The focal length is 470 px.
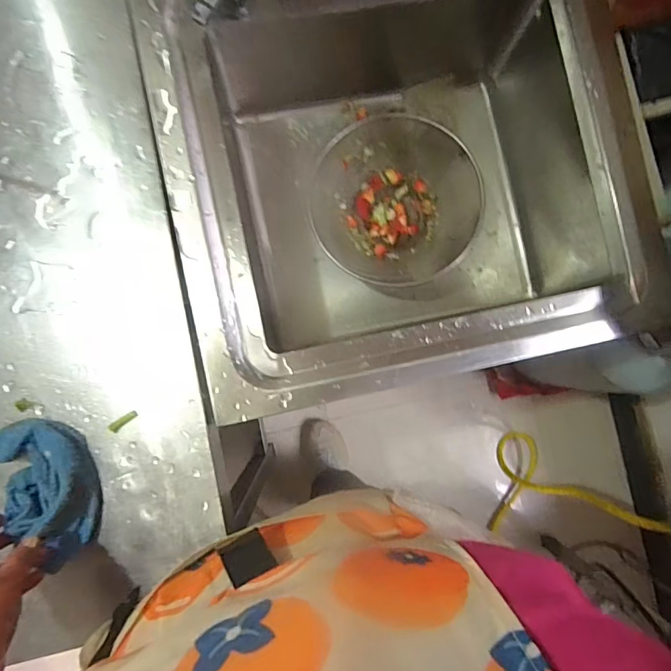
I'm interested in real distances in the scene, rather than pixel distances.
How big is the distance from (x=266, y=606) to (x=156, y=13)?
63.2 cm

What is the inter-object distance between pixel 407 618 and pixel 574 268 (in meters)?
0.591

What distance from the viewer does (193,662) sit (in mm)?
222

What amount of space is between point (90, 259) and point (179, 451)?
0.240m

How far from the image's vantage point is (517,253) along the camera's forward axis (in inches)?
31.19

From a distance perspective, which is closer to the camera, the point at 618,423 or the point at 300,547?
the point at 300,547

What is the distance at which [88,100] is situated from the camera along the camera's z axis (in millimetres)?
556

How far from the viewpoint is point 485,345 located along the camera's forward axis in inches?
22.80

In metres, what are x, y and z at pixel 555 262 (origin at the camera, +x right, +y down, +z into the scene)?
(0.346, -0.115, 0.727)

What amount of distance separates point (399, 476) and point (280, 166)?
3.074 feet

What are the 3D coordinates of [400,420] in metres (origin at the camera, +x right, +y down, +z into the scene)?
(0.193, 0.247, 1.371)

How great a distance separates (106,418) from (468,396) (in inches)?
42.22

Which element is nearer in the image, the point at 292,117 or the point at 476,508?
the point at 292,117

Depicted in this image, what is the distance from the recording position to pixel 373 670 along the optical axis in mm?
191

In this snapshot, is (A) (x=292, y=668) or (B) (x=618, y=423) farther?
(B) (x=618, y=423)

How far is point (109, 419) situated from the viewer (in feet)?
1.784

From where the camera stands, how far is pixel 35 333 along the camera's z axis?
544 mm

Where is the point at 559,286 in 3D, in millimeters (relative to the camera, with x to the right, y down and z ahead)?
(343, -75, 704)

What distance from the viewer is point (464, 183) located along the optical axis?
714 mm

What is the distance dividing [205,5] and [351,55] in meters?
0.328

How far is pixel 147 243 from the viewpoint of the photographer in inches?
21.84

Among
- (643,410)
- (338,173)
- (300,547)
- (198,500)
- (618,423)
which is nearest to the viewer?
(300,547)

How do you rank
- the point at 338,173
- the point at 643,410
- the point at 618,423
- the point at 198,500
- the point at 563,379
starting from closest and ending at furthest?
1. the point at 198,500
2. the point at 338,173
3. the point at 563,379
4. the point at 643,410
5. the point at 618,423
